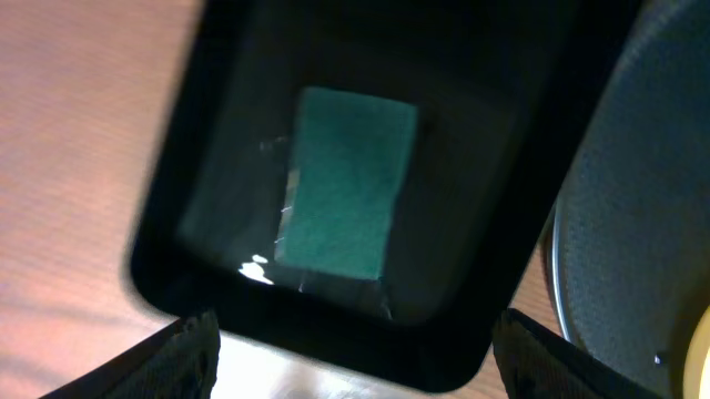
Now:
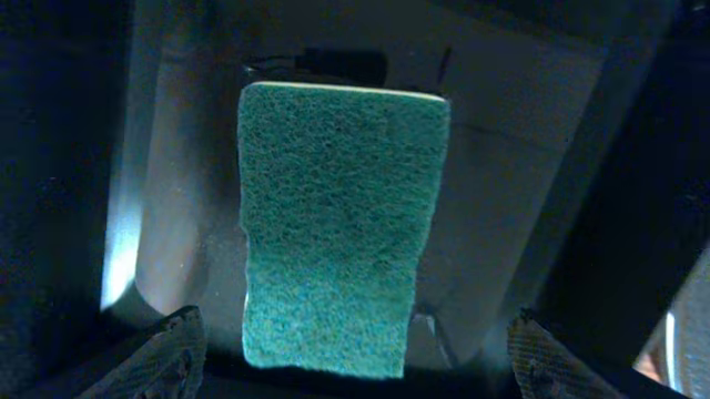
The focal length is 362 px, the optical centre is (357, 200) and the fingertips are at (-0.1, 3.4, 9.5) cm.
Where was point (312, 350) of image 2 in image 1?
[323, 256]
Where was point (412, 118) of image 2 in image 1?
[396, 113]
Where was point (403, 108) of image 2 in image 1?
[391, 107]
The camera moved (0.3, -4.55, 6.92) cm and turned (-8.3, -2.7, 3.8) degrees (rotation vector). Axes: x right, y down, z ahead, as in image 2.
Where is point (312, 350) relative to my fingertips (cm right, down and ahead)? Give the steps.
Match in image 1: (323, 256)
Lens distortion: small
With the camera's turn undone = (323, 256) rotated by (8.3, 2.7, -3.8) degrees = (342, 205)
Parallax in y = 205 - 350 = -145 px
Pixels from centre = 205 - 200 = 5 px
Depth = (focal length · move down - pixels from centre · move ahead) / parallax = (362 · (-4.55) - 5 · 6.92) / (-145) = (-1647.1 - 34.6) / (-145) = -1681.7 / (-145) = 11.6 cm
Right of the camera = (x - centre x) · depth / focal length = (312 - 357) · 11.6 / 362 = -1.4 cm
Down from the camera = (y - centre y) · depth / focal length = (350 - 200) · 11.6 / 362 = 4.8 cm
From the fingertips = (right, down, depth) - fingertips = (-1.4, 4.8, 11.6) - (-0.1, 3.4, 9.5) = (-1.3, 1.4, 2.1) cm
Between the fingers? no
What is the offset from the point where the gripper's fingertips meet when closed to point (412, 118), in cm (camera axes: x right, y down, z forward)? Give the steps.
Match in image 1: (396, 113)
Lens distortion: small
With the camera's turn undone = (396, 113) rotated by (8.3, 2.7, -3.8) degrees = (408, 51)
Parallax in y = 51 - 118 = -67 px
Pixels from centre = 51 - 200 = -149 px
Depth = (focal length · move down - pixels from centre · move ahead) / parallax = (362 · (-4.55) - (-149) · 6.92) / (-67) = (-1647.1 - (-1031.08)) / (-67) = -616.02 / (-67) = 9.2 cm
Right of the camera = (x - centre x) · depth / focal length = (412 - 357) · 9.2 / 362 = 1.4 cm
Down from the camera = (y - centre y) · depth / focal length = (118 - 200) · 9.2 / 362 = -2.1 cm
From the fingertips = (right, down, depth) - fingertips = (1.4, -2.1, 9.2) - (-0.1, 3.4, 9.5) = (1.5, -5.5, -0.3) cm
Between the fingers? no
